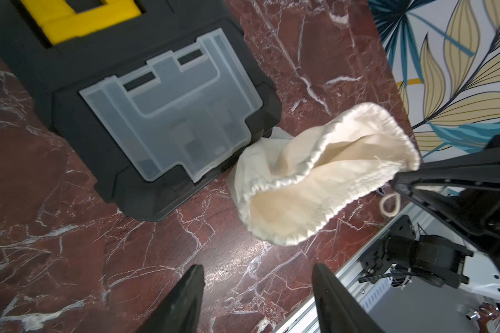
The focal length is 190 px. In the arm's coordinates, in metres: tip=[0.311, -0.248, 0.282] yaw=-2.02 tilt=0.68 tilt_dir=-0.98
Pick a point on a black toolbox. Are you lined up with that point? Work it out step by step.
Black toolbox: pixel (164, 115)
Going straight down, the gripper lands at: (202, 211)
Gap right in the picture ~ -0.054 m
Gap up in the picture ~ 0.097 m
Picture right, in the arm's axes = (cos(yaw), sin(yaw)) = (cos(-2.02), sin(-2.02)) = (-0.434, -0.901)
Picture up, in the arm's axes = (-sin(yaw), cos(yaw)) = (0.901, -0.434)
Move = gap right * picture right + gap up * picture up = -0.054 * (-0.434, -0.901) + 0.097 * (0.901, -0.434) = (0.111, 0.007) m
New position = tip + move = (0.311, -0.248) + (0.111, 0.007) = (0.422, -0.241) m
Distance to move = sqrt(0.111**2 + 0.007**2) = 0.111 m
Lined up (within 0.02 m)? 0.111 >= 0.02, so no
